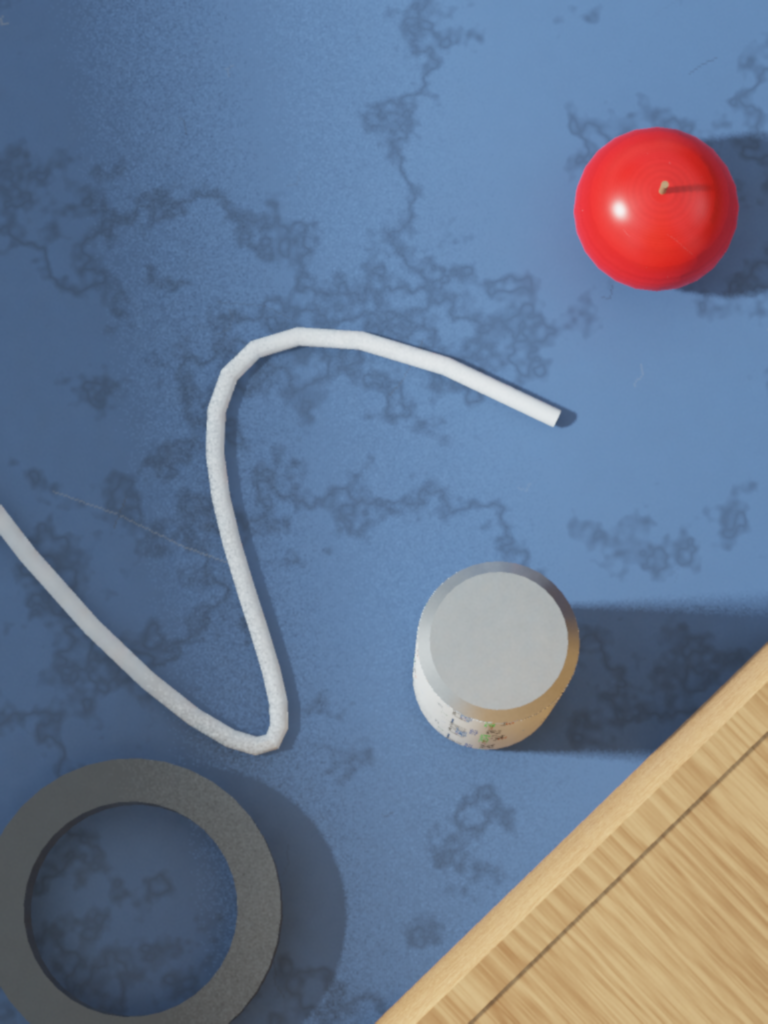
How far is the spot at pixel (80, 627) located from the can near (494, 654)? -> 19.7 centimeters
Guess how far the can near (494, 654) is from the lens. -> 104.9 centimeters
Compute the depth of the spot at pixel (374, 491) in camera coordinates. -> 119.2 centimeters
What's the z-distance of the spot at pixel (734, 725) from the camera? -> 62.9 centimeters
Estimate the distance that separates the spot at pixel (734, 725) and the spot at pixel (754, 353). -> 58.3 centimeters
